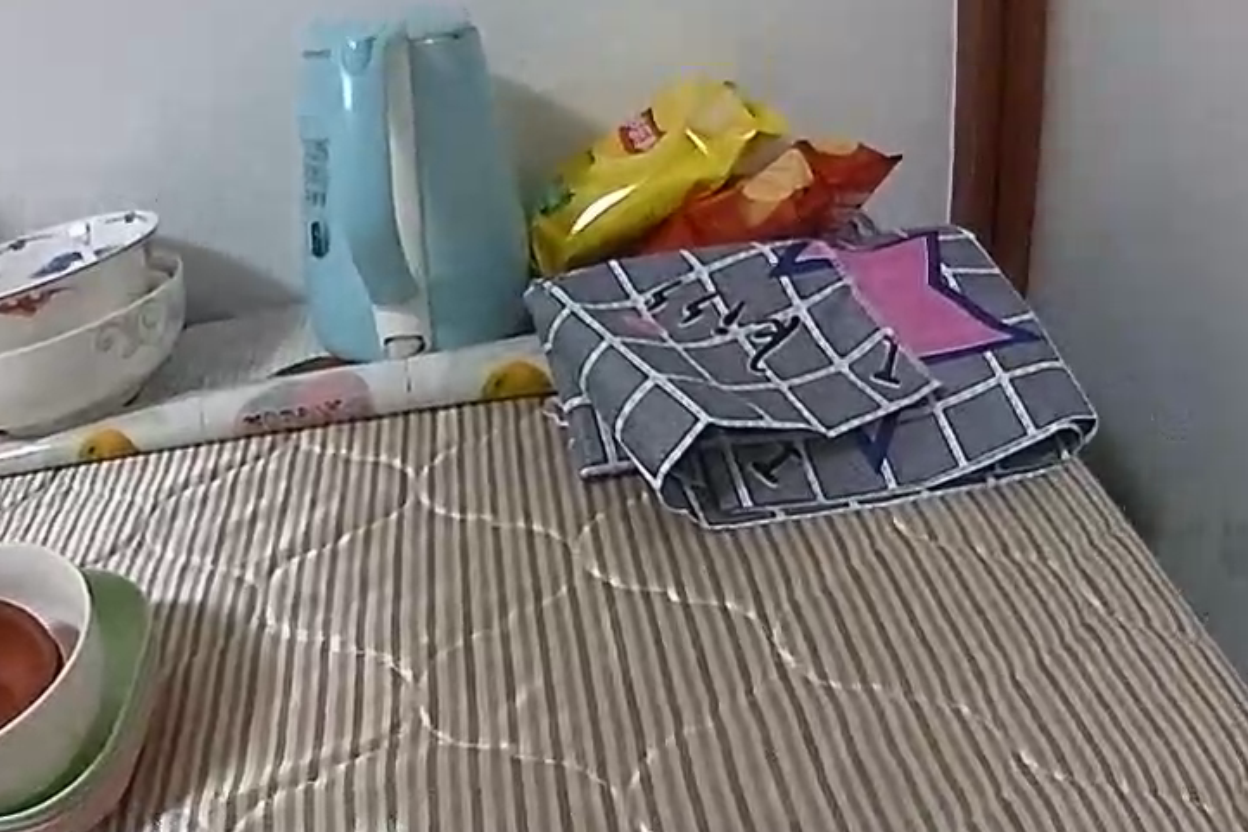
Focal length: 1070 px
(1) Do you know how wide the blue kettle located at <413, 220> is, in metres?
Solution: approx. 0.125 metres
